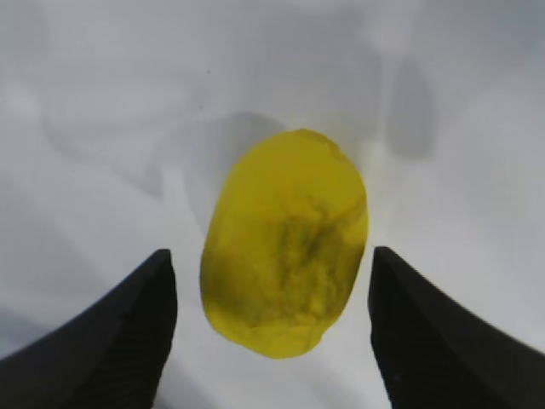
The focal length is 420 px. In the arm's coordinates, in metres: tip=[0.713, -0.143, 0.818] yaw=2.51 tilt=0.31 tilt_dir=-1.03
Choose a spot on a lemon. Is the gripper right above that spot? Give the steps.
Lemon: pixel (284, 256)
Going straight down, the gripper lands at: (270, 276)
Gap right in the picture ≈ 0.006 m
Gap up in the picture ≈ 0.011 m
Picture right, in the arm's axes = (cos(yaw), sin(yaw)) = (cos(2.51), sin(2.51)) = (-0.807, 0.590)
Picture up, in the arm's axes = (-sin(yaw), cos(yaw)) = (-0.590, -0.807)
Move = gap right × picture right + gap up × picture up = 0.006 × (-0.807, 0.590) + 0.011 × (-0.590, -0.807) = (-0.011, -0.005) m
New position = tip + move = (0.713, -0.143) + (-0.011, -0.005) = (0.702, -0.148) m
Length of the move = √((-0.011)² + (-0.005)²) = 0.012 m
Lined up (within 0.02 m)? 0.012 < 0.02, so yes
